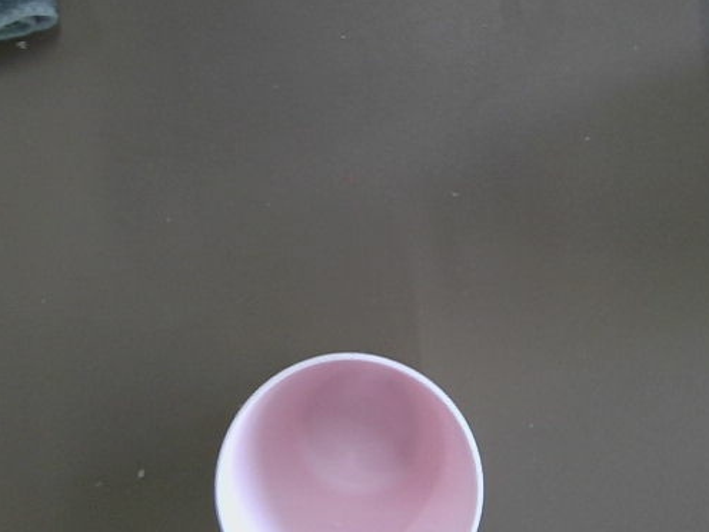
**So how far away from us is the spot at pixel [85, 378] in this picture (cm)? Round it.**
Relative to the camera, the spot at pixel [85, 378] sits at a depth of 28 cm.

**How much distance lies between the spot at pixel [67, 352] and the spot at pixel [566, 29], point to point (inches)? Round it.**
The segment joining the spot at pixel [67, 352] and the spot at pixel [566, 29] has a length of 10 in.

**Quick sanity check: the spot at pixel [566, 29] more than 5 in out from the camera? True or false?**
True

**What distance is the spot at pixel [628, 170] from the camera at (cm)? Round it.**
In camera coordinates, the spot at pixel [628, 170] has a depth of 27 cm.

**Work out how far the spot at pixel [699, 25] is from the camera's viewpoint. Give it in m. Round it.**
In camera coordinates, the spot at pixel [699, 25] has a depth of 0.27 m.

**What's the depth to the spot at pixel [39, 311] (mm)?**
In this image, the depth of the spot at pixel [39, 311] is roughly 283 mm.

